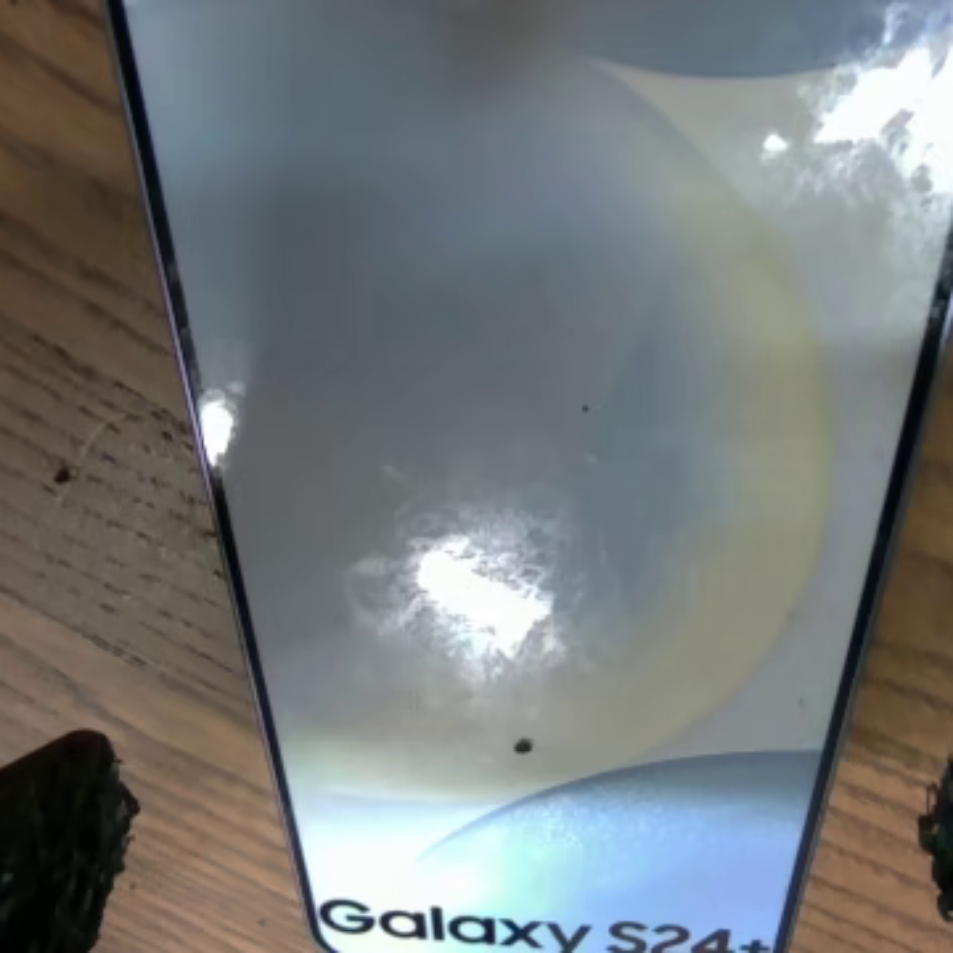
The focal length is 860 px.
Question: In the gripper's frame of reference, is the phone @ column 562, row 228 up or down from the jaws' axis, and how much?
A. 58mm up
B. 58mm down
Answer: A. 58mm up

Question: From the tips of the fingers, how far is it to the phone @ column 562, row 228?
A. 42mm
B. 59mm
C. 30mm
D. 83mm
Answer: B. 59mm

